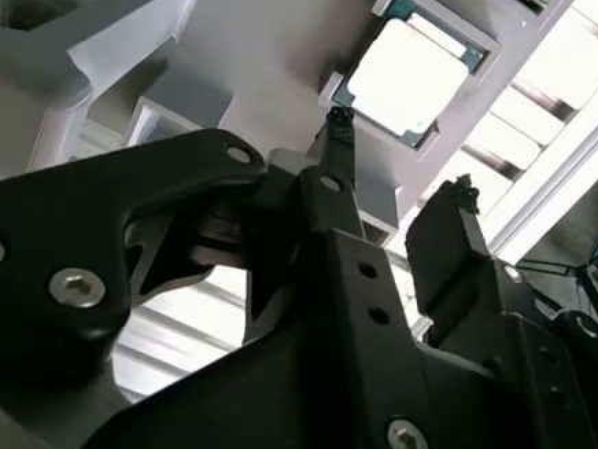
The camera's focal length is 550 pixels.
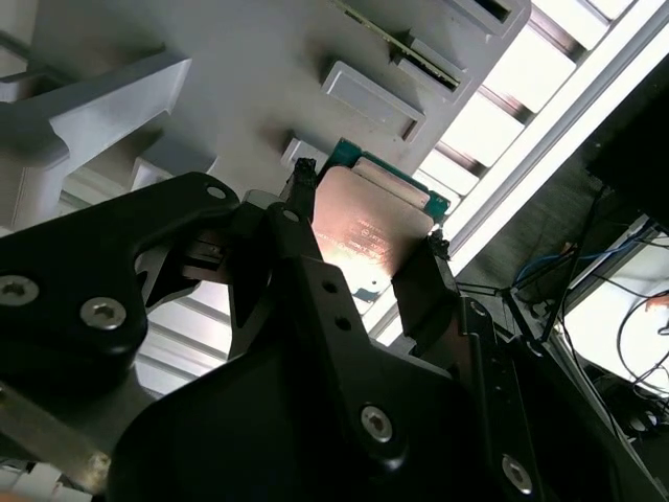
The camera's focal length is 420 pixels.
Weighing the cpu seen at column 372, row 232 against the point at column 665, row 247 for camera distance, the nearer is the cpu seen at column 372, row 232.
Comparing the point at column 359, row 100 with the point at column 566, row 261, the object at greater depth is the point at column 566, row 261.
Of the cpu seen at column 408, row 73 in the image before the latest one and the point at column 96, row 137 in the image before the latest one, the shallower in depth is the cpu seen at column 408, row 73 in the image before the latest one.
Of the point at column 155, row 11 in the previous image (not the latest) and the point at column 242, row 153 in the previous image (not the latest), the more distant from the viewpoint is the point at column 155, row 11 in the previous image (not the latest).
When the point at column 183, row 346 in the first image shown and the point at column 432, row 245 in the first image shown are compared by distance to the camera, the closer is the point at column 432, row 245 in the first image shown.
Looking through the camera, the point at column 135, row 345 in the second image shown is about 2.5 inches away.
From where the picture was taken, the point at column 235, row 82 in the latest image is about 9.0 inches away.
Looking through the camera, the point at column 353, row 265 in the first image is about 3.5 inches away.
